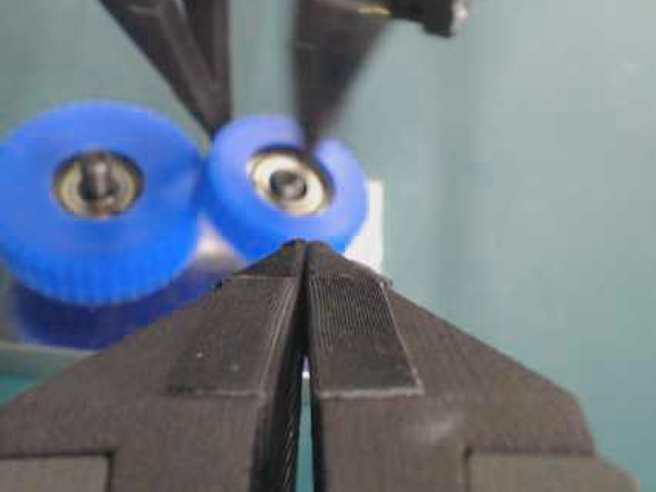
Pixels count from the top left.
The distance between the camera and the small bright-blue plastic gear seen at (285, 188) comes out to 34.6 centimetres.
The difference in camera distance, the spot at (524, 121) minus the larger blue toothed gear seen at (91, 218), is 13.4 centimetres.
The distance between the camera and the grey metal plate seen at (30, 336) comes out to 37.1 centimetres.
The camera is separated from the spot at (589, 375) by 41.1 centimetres.
